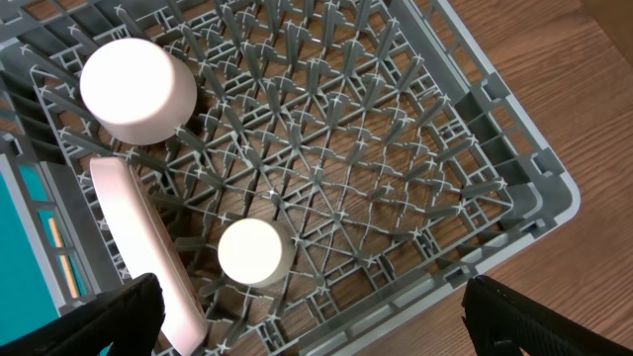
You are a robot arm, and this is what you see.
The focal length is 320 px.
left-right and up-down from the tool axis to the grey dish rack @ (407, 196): 11.4 centimeters right, 11.5 centimeters down.
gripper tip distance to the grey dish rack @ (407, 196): 32.3 centimeters.
